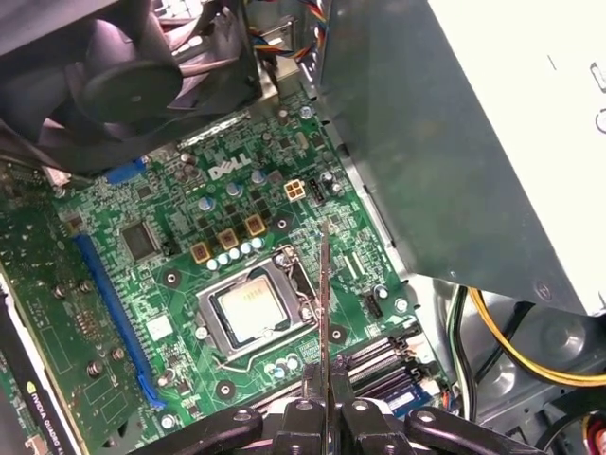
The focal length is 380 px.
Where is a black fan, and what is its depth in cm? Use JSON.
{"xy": [96, 92], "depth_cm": 12.3}
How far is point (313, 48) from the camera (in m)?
0.19
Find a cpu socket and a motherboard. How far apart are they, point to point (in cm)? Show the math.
Cpu socket: at (249, 310), depth ≈ 22.4 cm
Motherboard: at (163, 279), depth ≈ 23.0 cm
Offset in the image plane ≈ 5.7 cm
Depth offset = 23.0 - 22.4 = 0.6 cm
Distance = √(offset in the image plane² + depth offset²) = √(5.7² + 0.6²) = 5.7 cm
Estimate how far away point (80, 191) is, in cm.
23.1
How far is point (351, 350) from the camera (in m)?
0.23
